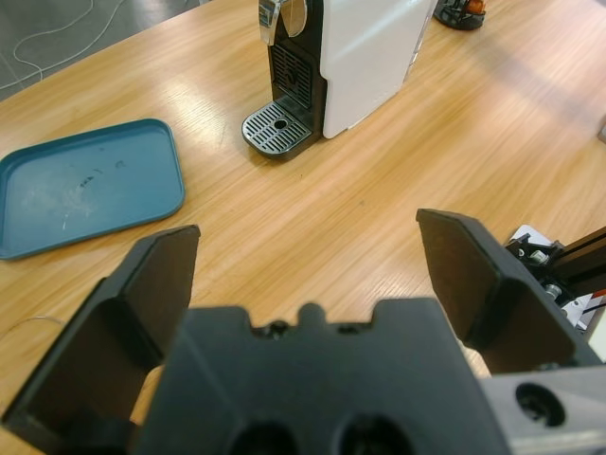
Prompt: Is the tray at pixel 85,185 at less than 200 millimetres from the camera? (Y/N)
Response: N

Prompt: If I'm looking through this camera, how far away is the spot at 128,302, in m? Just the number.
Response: 0.072

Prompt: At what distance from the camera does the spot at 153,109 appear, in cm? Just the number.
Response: 43.1

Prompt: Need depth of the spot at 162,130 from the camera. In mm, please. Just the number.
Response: 412

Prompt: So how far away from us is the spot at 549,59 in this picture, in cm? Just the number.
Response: 52.8

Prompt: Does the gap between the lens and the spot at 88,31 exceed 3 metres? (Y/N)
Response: N

